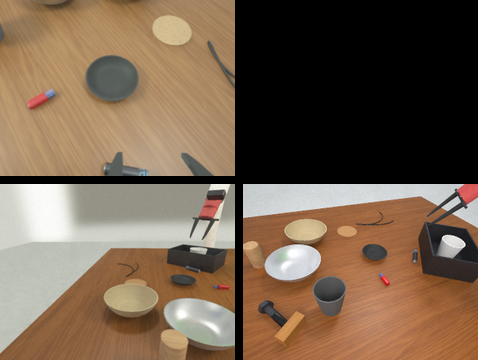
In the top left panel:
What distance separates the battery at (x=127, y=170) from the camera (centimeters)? Roughly 27.6 cm.
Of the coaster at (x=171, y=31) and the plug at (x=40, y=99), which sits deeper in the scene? The coaster.
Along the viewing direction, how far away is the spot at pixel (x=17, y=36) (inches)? Roughly 15.5 in.
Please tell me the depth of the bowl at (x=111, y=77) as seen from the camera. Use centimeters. Roughly 36.1 cm.
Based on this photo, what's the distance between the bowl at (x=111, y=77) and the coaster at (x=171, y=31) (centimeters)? Roughly 18.5 cm.
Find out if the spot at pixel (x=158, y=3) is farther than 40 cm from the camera Yes.
